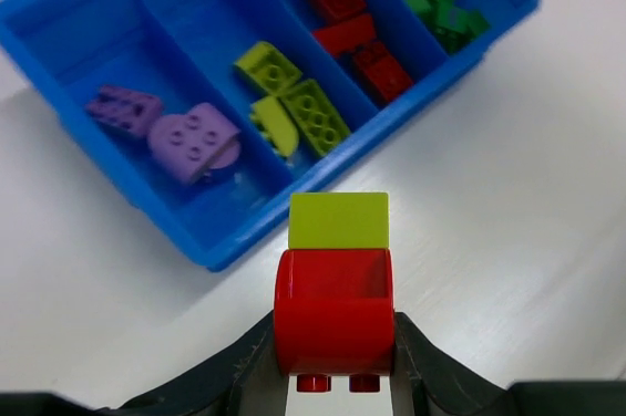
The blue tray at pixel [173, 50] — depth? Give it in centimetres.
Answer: 31.7
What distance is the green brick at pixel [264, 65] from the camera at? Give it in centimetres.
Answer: 35.5
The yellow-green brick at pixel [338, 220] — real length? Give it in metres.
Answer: 0.031
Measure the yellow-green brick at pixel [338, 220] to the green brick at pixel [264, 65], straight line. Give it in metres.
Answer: 0.273
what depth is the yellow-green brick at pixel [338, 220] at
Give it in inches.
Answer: 5.5
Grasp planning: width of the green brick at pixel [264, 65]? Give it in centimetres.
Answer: 4.3
